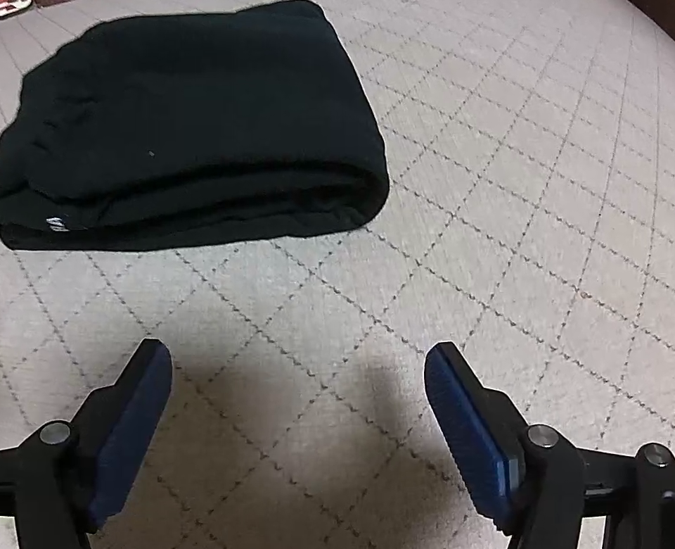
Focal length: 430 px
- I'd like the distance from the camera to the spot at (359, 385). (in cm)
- about 15.8 cm
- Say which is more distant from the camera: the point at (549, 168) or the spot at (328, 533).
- the point at (549, 168)
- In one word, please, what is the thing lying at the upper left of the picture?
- Clothing
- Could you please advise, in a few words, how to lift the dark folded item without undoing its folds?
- Support it from underneath
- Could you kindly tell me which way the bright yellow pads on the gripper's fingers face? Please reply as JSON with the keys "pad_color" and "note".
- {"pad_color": "blue", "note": "The pads are dark blue, not bright yellow, and they face inward towards each other."}
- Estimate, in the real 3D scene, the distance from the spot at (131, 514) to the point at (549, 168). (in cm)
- about 25.9 cm
